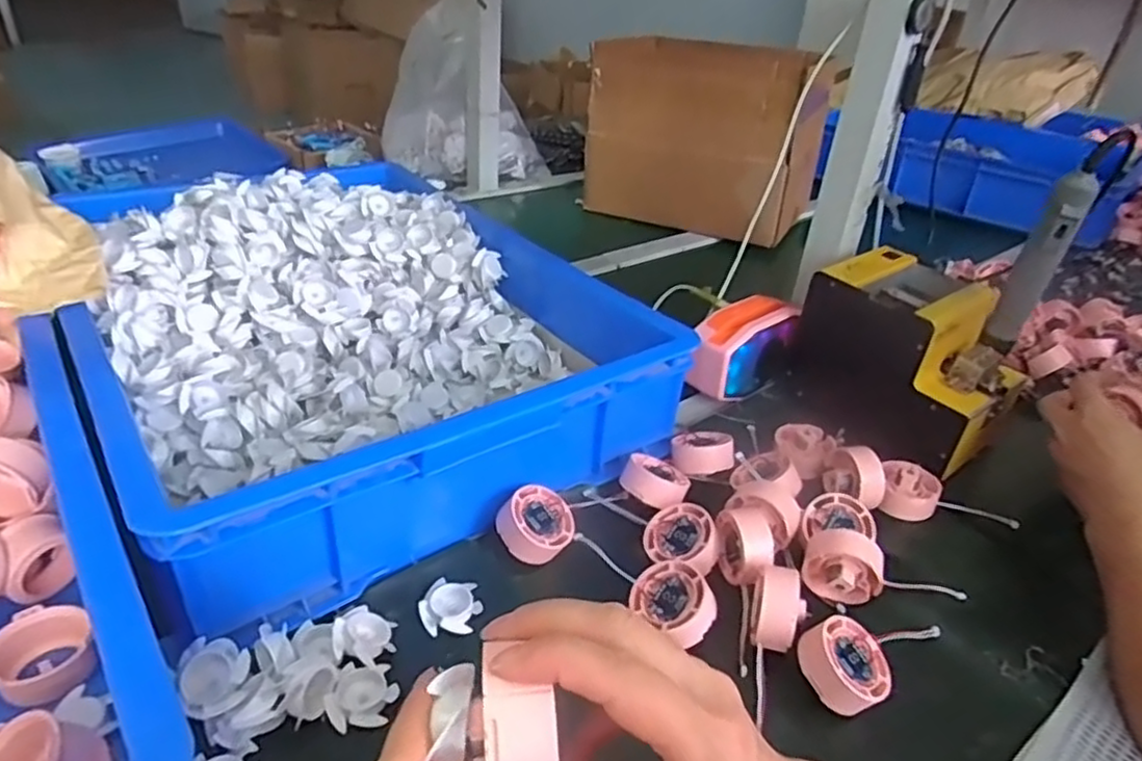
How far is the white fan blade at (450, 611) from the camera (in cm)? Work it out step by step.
Opposite edges: (417, 607), (483, 607)
True size ≈ 4.5 cm
Size in pixels = 483 − 417 = 66 px
Focal length ≈ 710 px
Distance from the camera = focal length × true size ÷ size in pixels = 710 × 4.5 ÷ 66 = 48.4 cm
